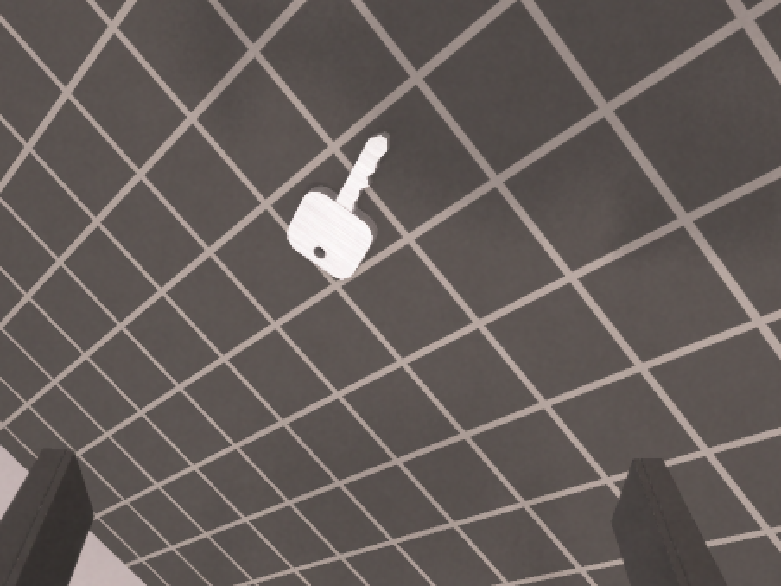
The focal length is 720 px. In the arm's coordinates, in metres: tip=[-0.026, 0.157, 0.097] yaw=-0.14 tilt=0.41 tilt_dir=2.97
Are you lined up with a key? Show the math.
Key: pixel (339, 216)
Spot straight below the gripper: (489, 256)
Offset right in the image ≈ -0.043 m
Offset up in the image ≈ 0.003 m
Image right, in the arm's axes = (cos(yaw), sin(yaw)) = (cos(-0.14), sin(-0.14)) = (0.990, -0.140)
Image up, in the arm's axes = (-sin(yaw), cos(yaw)) = (0.140, 0.990)
Move = offset right × image right + offset up × image up = -0.043 × (0.990, -0.140) + 0.003 × (0.140, 0.990) = (-0.042, 0.009) m
New position = tip + move = (-0.026, 0.157) + (-0.042, 0.009) = (-0.068, 0.166) m
Length of the move = √((-0.042)² + 0.009²) = 0.043 m
Lined up (within 0.02 m)? 0.043 ≥ 0.02, so no
